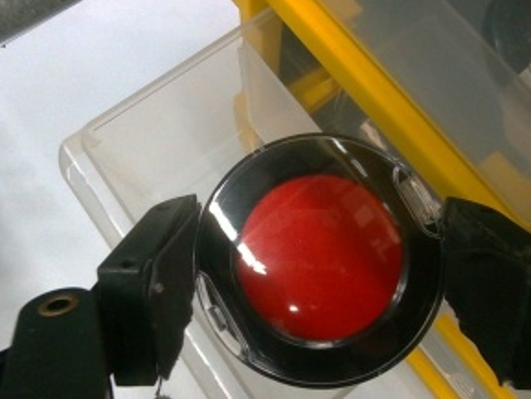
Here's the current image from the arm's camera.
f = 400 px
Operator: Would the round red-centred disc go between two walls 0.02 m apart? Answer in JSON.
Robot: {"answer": false}
